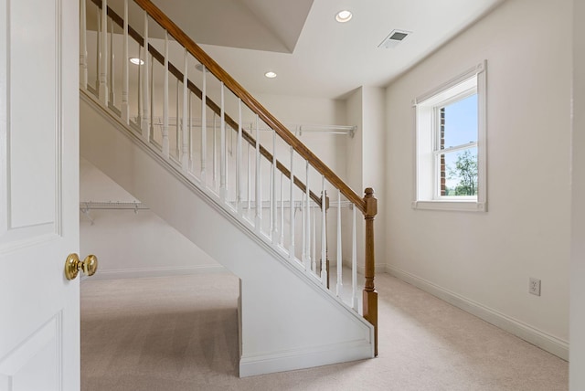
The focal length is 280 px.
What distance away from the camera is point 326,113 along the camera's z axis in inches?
165

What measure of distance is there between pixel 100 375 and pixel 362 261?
2.96 m

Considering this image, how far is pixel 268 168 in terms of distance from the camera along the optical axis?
395 centimetres

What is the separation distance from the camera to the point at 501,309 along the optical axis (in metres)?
2.25

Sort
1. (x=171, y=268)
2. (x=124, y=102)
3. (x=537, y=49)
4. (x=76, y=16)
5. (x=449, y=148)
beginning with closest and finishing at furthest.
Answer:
(x=76, y=16), (x=124, y=102), (x=537, y=49), (x=449, y=148), (x=171, y=268)

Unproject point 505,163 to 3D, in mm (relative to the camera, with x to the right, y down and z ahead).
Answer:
(1671, -248, 2211)

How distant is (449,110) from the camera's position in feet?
10.00

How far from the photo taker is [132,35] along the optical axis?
1.72 metres

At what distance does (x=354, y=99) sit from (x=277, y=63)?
4.42ft

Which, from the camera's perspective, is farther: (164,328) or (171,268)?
(171,268)

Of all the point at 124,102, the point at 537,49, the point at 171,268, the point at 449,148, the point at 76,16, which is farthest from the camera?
the point at 171,268

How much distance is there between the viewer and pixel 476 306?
8.08 ft

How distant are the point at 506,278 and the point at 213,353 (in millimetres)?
2272

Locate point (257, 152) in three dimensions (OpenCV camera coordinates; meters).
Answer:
(-0.20, -0.25, 1.64)

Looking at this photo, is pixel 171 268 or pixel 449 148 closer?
pixel 449 148

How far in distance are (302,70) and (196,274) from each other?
2947 millimetres

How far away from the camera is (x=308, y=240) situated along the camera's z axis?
181cm

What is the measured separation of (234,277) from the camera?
145 inches

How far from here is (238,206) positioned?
165 centimetres

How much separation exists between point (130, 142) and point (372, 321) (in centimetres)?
184

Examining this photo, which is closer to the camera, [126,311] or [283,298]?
[283,298]

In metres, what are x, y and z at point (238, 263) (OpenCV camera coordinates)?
(-0.32, 0.40, 1.63)

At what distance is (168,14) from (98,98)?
65.7 inches
